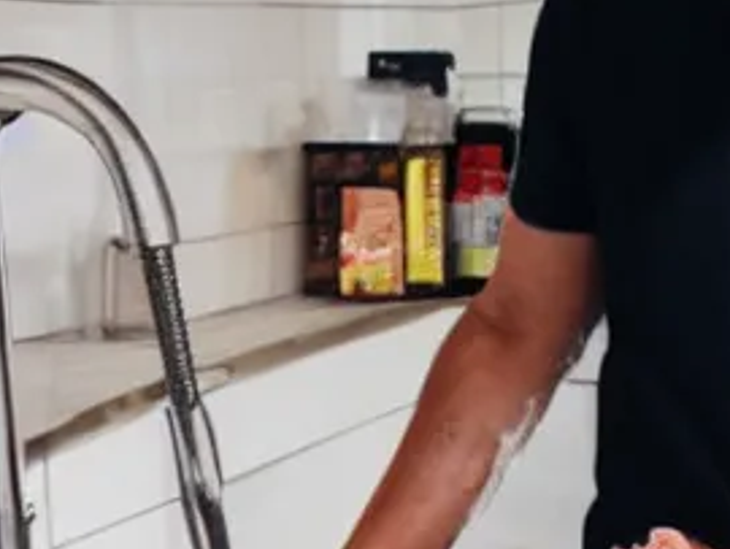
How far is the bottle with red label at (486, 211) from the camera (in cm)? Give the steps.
Edge pixels: (485, 107), (475, 290)
Real size ≈ 23.2 cm
Size in pixels = √((485 − 475)² + (290 − 107)²) = 183 px
Focal length ≈ 1570 px
Distance = focal length × real size ÷ size in pixels = 1570 × 23.2 ÷ 183 = 199.0 cm
